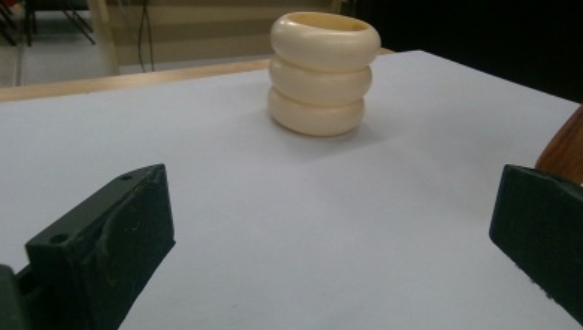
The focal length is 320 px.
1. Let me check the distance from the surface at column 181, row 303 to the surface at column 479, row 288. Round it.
17 centimetres
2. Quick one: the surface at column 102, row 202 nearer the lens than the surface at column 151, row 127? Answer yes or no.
yes
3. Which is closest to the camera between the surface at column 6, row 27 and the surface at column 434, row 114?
the surface at column 434, row 114
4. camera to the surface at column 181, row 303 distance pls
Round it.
17 centimetres
